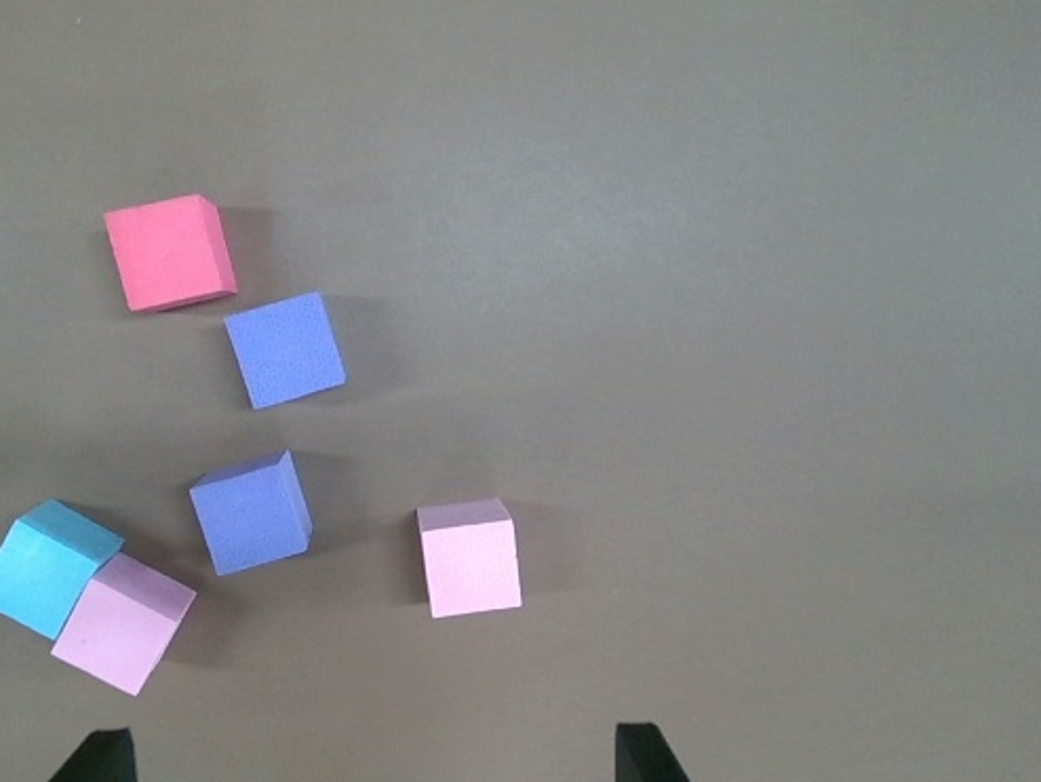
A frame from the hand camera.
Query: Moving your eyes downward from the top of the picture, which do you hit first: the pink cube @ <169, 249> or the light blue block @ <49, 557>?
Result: The pink cube
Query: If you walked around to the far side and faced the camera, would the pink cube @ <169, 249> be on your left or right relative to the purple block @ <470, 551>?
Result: Right
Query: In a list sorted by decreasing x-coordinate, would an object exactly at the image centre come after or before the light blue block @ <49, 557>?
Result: Before
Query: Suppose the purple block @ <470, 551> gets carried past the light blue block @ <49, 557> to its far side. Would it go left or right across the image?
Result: Left
